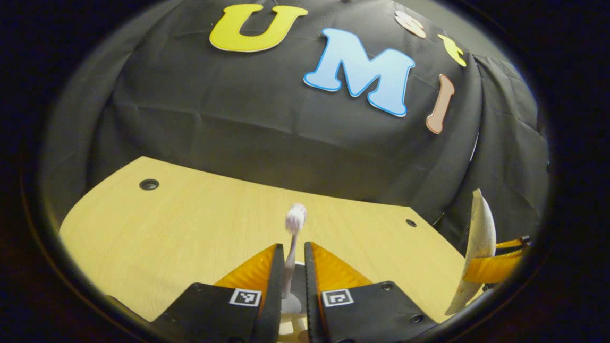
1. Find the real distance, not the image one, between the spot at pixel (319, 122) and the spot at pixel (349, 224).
34.8 cm.
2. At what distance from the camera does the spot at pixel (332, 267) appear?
9.5 cm.
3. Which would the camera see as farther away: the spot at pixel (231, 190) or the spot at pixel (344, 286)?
The spot at pixel (231, 190).
